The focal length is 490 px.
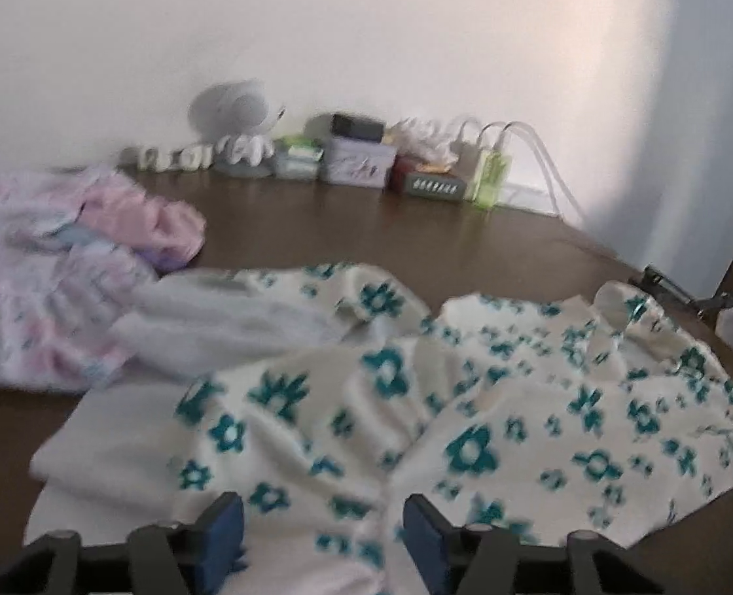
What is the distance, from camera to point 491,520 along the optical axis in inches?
7.29

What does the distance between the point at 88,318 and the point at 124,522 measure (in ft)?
0.48

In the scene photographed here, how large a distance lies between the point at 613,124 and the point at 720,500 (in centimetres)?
83.6

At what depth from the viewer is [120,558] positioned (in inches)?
2.96

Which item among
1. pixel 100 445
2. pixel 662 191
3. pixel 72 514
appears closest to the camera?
pixel 72 514

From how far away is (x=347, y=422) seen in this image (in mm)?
203

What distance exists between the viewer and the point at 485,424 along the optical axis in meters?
0.23

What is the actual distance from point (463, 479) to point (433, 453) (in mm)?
19

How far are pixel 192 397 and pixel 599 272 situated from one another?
0.58 m

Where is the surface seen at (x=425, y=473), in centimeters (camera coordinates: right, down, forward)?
(2.7, 7.6, 20.3)

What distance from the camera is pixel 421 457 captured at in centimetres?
20.7

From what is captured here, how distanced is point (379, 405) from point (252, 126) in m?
0.52

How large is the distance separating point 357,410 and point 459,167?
65.6 centimetres

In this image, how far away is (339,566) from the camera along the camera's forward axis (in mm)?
143

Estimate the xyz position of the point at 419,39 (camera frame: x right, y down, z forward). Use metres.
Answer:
(0.090, -0.413, 0.690)

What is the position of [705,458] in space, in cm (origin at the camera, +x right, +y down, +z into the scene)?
(22.5, 9.1, 24.8)

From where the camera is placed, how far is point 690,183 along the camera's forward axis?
1.01 metres

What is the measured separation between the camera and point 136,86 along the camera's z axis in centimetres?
59.4

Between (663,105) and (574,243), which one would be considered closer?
(574,243)

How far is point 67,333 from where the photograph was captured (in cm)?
23.5

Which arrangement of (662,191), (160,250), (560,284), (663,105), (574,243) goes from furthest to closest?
(662,191), (663,105), (574,243), (560,284), (160,250)

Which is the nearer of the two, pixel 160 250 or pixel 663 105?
pixel 160 250

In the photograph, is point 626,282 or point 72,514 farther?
point 626,282
